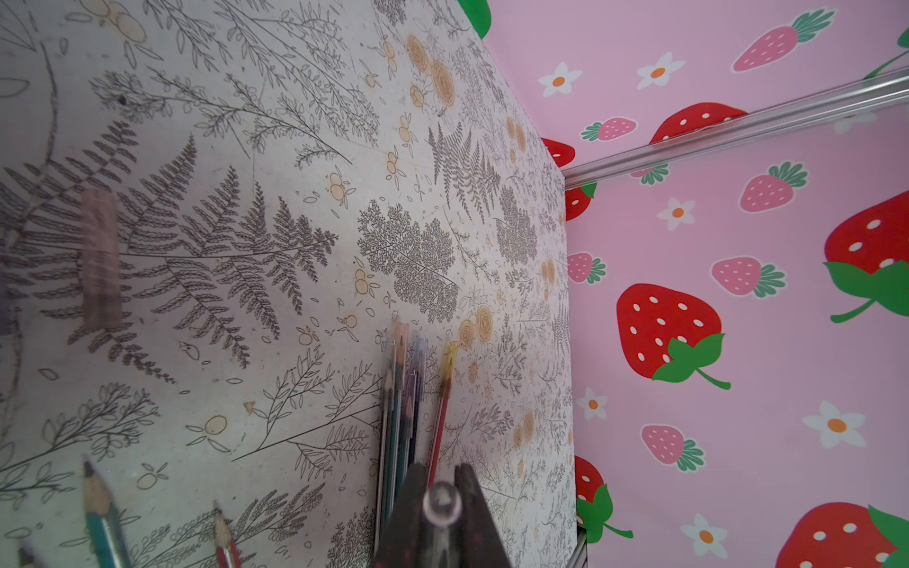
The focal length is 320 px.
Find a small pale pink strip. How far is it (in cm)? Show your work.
Pixel: (100, 260)
Opposite edges: (97, 188), (102, 328)
Size in the image = √((102 - 97)² + (328 - 188)²) = 140 px
Real size ≈ 4.8 cm
Distance from the camera = focal length × real size / size in the image = 320 × 4.8 / 140 = 11.0 cm
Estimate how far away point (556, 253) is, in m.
0.61
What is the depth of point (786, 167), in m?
0.54
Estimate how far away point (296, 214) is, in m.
0.18
